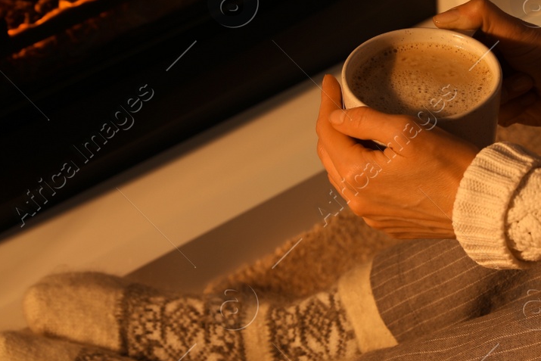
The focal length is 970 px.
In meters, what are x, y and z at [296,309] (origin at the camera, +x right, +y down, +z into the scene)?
(0.03, 0.14, 1.05)

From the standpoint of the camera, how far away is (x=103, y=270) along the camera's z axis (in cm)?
120

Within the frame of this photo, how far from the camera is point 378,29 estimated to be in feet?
4.49

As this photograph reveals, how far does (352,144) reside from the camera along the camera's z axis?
0.78 meters

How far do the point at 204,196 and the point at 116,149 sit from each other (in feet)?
0.41

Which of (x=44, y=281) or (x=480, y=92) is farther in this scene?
(x=44, y=281)

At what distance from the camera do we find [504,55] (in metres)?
0.89

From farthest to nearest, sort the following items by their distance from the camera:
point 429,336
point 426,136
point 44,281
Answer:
point 44,281
point 429,336
point 426,136

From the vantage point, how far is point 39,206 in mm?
1237

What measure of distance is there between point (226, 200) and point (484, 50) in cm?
53

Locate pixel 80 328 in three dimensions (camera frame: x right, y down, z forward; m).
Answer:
(-0.20, 0.16, 1.08)

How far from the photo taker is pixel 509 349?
795 millimetres

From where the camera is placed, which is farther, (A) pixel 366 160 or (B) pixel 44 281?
(B) pixel 44 281

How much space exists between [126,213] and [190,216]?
0.08 meters

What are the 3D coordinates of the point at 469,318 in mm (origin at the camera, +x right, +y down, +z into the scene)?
(190, 133, 921)

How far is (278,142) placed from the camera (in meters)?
1.29

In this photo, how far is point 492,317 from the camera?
2.75 ft

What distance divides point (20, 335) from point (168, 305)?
15cm

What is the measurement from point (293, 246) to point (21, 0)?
453 mm

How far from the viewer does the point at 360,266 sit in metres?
1.02

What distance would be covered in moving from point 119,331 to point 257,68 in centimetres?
41

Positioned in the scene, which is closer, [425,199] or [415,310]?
[425,199]

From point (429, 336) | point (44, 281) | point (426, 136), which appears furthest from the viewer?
point (44, 281)
